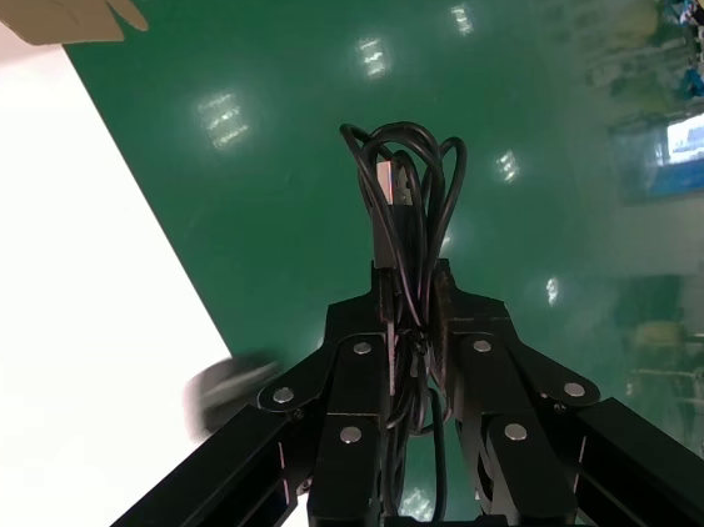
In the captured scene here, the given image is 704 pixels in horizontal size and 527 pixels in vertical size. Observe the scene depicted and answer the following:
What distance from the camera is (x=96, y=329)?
38.7 cm

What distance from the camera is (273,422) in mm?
95

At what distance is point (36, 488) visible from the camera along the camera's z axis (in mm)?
350

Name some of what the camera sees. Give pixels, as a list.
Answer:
- mouse cord (405,181)

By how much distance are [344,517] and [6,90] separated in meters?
0.39

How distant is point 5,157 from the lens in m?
0.35

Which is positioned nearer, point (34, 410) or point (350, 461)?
point (350, 461)

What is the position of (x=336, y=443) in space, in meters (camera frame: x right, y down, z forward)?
(-0.002, 0.029, 0.088)

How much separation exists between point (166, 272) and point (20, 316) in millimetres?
105

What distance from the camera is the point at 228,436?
9.2 centimetres

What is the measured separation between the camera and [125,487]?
39.2cm

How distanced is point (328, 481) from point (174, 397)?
0.38 m

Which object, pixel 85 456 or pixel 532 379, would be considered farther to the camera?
pixel 85 456

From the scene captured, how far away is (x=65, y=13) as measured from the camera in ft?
1.28

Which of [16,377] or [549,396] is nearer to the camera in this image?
[549,396]

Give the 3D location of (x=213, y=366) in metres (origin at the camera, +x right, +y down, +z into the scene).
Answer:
(-0.114, 0.085, 0.454)

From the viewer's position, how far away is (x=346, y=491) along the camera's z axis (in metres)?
0.08

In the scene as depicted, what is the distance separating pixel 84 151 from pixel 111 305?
0.11m
